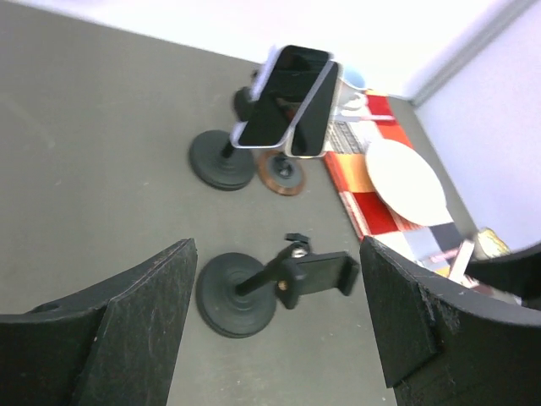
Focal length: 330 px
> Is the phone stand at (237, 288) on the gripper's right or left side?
left
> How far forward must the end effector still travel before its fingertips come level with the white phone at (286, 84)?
About 250 mm along the axis.
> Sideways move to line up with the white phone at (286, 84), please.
Maybe 9 mm right.
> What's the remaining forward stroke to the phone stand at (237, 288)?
Still 109 mm.
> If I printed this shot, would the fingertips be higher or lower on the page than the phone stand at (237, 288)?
In the shot, the fingertips appear higher than the phone stand at (237, 288).
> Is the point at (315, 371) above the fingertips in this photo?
No.
